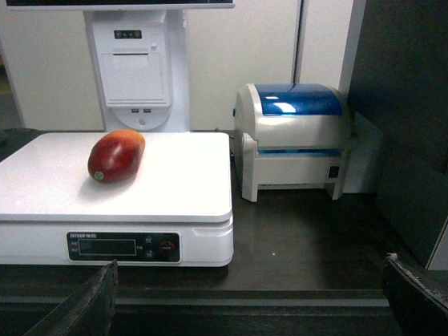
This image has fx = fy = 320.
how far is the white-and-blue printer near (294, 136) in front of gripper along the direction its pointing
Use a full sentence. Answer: Along the tool axis, the white-and-blue printer near (294, 136) sits beyond the tool tip by 0.407 metres.
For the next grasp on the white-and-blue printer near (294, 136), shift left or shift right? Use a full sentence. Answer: To bring the tool in line with the white-and-blue printer near (294, 136), nudge it right.
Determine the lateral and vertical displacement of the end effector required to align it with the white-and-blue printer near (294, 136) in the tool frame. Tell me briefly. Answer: It's 0.106 metres right and 0.097 metres down.
